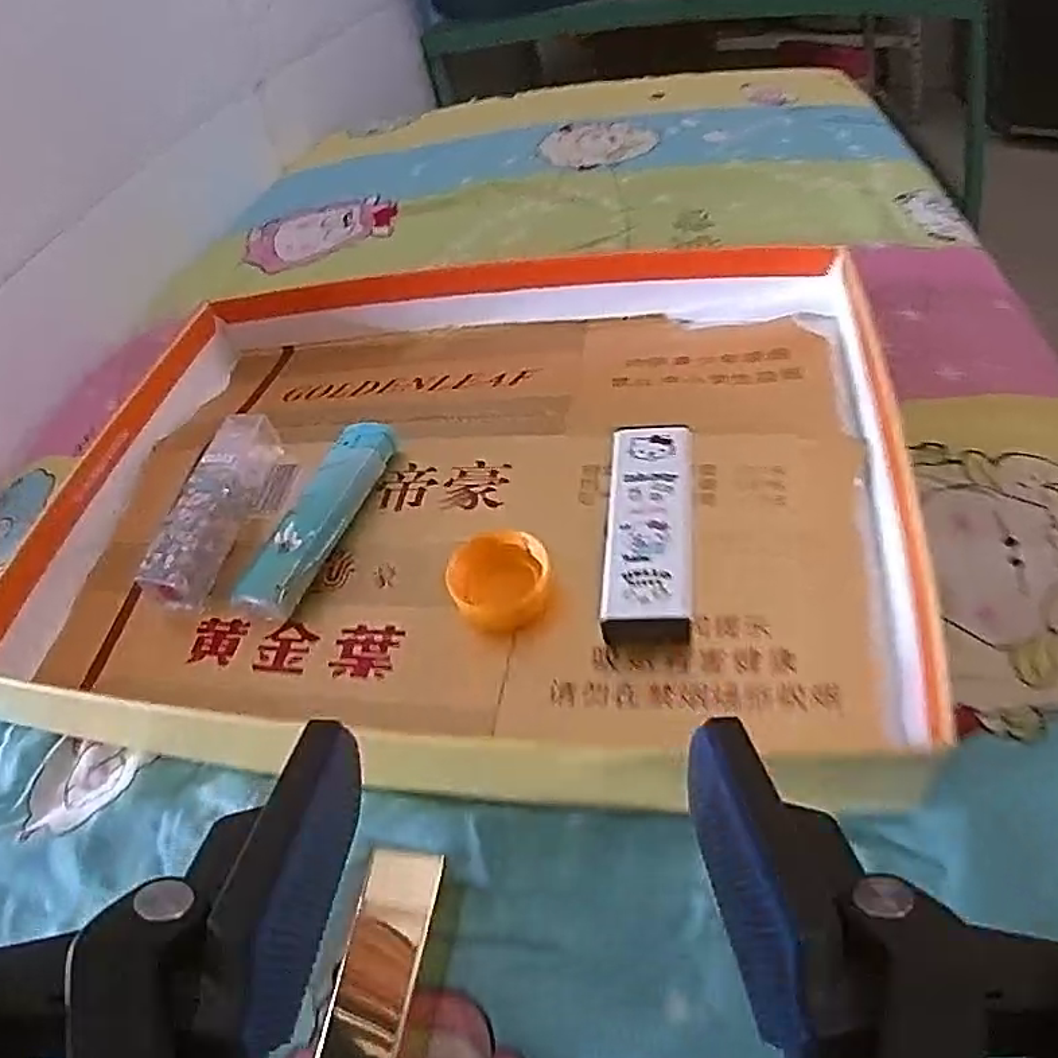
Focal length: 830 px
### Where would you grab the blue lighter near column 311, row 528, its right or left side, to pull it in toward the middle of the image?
right

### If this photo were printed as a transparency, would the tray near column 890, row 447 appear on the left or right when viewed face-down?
left

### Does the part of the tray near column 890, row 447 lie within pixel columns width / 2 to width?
yes

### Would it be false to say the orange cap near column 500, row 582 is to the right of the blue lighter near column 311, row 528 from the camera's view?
no

